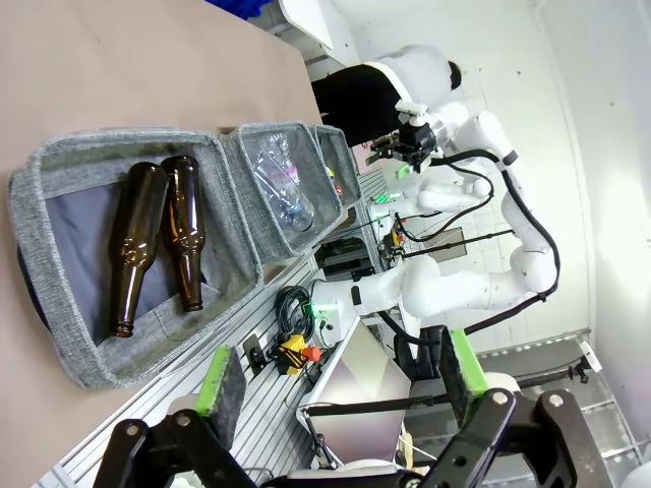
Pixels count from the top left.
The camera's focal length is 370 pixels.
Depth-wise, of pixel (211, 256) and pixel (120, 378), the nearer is pixel (120, 378).
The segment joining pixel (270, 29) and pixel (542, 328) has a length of 394 cm.
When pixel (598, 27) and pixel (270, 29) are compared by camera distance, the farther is pixel (598, 27).
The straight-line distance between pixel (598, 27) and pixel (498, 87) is 127 cm.
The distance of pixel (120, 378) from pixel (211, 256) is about 25 cm.
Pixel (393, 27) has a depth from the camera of 298 cm.
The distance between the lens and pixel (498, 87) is 288 cm.
